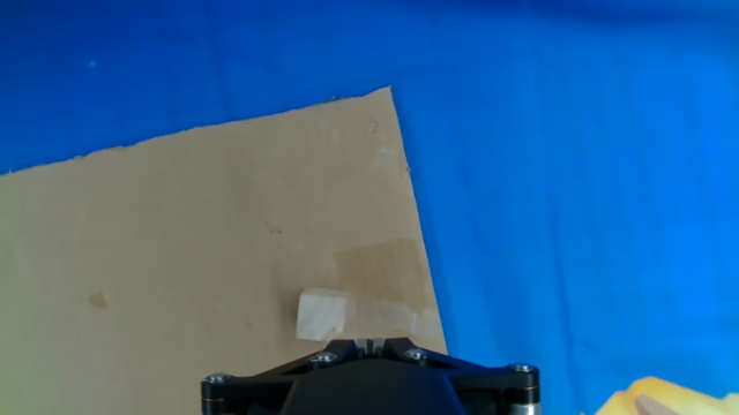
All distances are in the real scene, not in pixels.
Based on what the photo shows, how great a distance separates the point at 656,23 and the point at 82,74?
41.9cm

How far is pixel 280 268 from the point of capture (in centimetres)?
37.9

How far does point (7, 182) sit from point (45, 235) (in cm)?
4.9

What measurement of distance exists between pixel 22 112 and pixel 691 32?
0.49 m

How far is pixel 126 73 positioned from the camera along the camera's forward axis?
38.6 centimetres

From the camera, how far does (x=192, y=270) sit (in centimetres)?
38.1

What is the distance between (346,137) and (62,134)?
21.0 centimetres

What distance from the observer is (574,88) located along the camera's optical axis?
14.80 inches

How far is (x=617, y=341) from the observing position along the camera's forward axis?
37.7 centimetres

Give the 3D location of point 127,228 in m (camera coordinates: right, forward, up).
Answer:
(-0.180, 0.383, -0.010)

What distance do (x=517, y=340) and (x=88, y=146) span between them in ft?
1.13

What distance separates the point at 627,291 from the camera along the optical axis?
377 millimetres

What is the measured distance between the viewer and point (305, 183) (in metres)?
0.38

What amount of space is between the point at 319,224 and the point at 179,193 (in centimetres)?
10.5

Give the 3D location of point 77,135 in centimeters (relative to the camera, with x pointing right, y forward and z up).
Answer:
(-21.8, 38.6, 5.9)

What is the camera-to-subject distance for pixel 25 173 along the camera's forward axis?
0.39 m

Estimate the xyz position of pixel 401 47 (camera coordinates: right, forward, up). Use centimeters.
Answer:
(2.0, 37.9, 12.2)

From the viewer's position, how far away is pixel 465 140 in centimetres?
37.9
